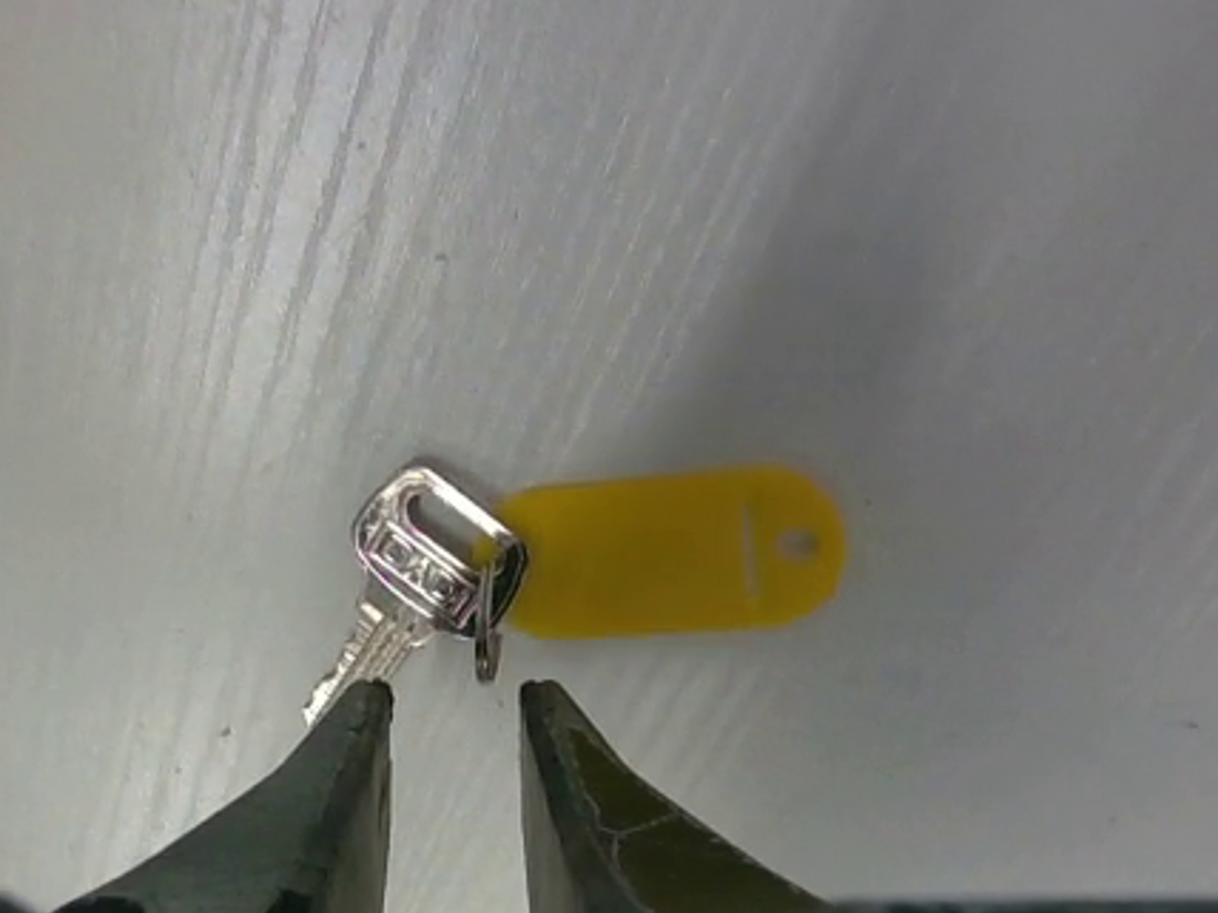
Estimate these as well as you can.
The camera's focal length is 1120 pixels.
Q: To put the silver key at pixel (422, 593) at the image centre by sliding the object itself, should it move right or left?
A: right
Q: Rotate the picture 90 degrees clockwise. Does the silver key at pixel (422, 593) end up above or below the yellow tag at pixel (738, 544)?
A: above
